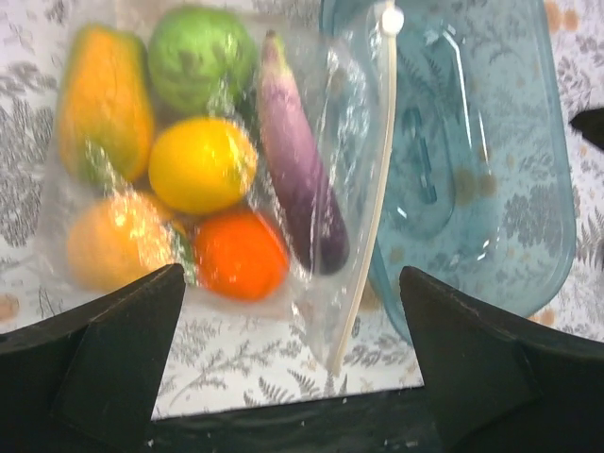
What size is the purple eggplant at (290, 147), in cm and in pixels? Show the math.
True size ≈ 15.5 cm
Endpoints: (261, 53), (330, 273)
Size in the image = √((330 − 261)² + (273 − 53)²) = 231 px
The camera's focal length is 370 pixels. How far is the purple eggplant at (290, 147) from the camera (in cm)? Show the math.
Depth = focal length × true size ÷ size in the image = 370 × 15.5 ÷ 231 = 24.8 cm
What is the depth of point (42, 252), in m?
0.28
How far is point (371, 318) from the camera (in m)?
0.40
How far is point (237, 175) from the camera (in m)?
0.24
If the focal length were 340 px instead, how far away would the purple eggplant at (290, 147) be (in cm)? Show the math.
Depth = focal length × true size ÷ size in the image = 340 × 15.5 ÷ 231 = 22.8 cm
